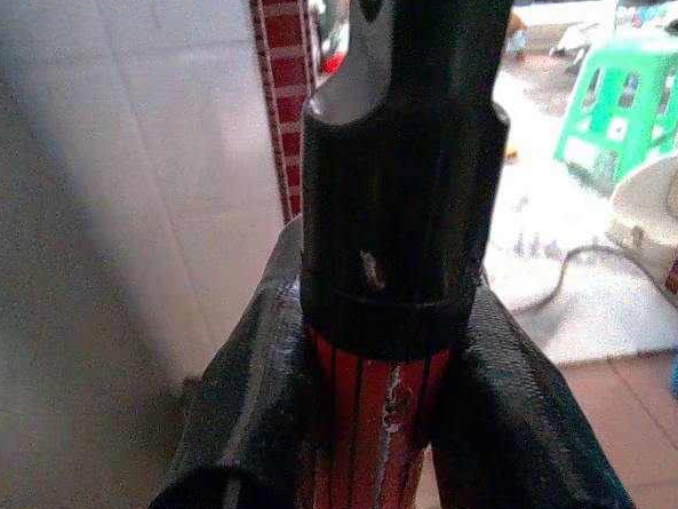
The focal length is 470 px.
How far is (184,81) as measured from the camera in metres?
0.606

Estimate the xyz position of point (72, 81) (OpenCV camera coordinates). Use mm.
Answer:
(-347, -225, 597)

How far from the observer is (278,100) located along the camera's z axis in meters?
0.620

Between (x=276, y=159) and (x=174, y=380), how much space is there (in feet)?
1.717

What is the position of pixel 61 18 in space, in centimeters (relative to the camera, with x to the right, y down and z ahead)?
(-33.7, -28.6, 55.5)

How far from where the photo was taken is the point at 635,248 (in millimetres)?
1264

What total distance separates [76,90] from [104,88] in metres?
0.038

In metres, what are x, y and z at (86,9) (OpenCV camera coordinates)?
(-0.305, -0.295, 0.552)

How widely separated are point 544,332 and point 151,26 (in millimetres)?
1014

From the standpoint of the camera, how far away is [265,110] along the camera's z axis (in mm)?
633

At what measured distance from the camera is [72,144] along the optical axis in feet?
2.113

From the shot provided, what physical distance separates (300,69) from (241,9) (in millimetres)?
98

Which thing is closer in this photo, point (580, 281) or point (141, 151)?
point (141, 151)

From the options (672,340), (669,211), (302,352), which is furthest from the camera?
(669,211)

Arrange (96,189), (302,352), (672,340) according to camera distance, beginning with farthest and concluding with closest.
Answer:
(672,340) → (96,189) → (302,352)

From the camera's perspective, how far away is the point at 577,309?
3.785 ft

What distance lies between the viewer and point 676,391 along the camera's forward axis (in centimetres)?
94.5

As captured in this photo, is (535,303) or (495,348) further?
(535,303)

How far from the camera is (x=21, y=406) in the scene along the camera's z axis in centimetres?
45.8

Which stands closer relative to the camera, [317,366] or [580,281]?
[317,366]

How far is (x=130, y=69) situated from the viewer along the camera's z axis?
0.592m

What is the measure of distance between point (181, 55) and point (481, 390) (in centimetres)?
63.2
